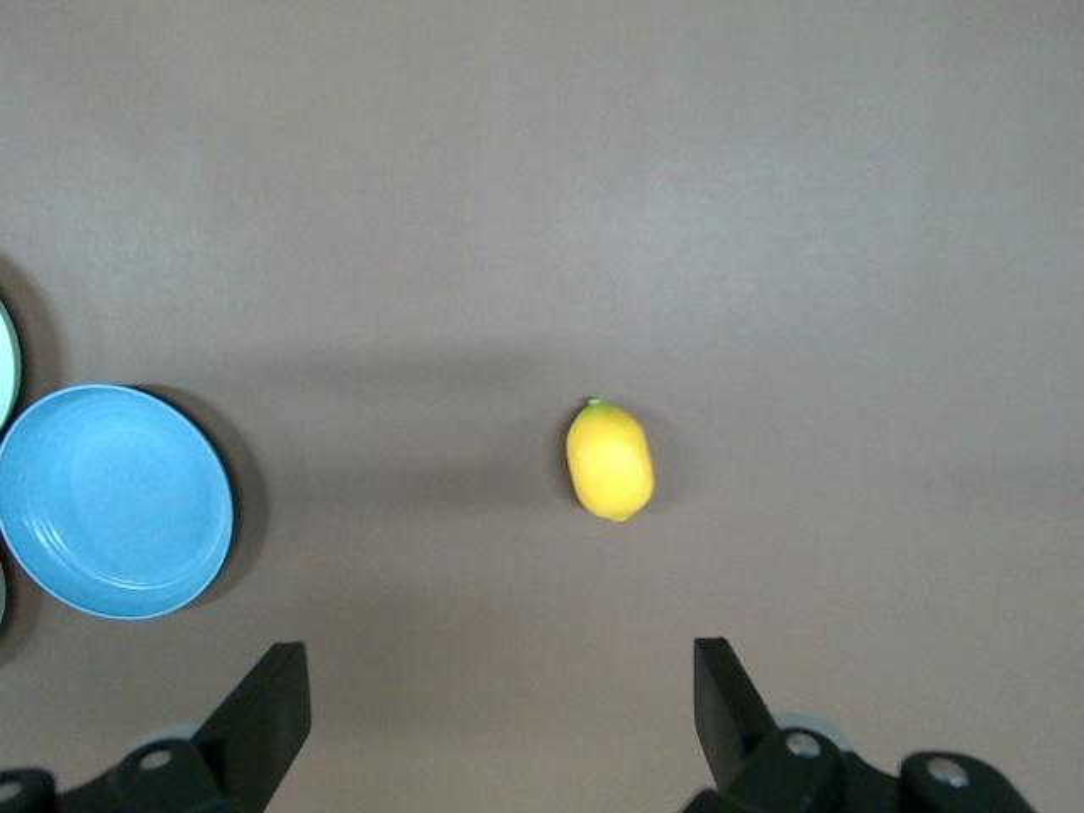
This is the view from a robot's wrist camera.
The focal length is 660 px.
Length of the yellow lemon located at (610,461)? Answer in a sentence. Tip to tip, the yellow lemon located at (610,461) measures about 9.3 cm.
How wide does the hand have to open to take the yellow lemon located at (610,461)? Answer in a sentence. To fit around the yellow lemon located at (610,461), the fingers should spread 6.1 cm.
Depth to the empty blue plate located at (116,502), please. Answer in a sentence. From the viewpoint of this photo, the empty blue plate located at (116,502) is 53.7 cm away.
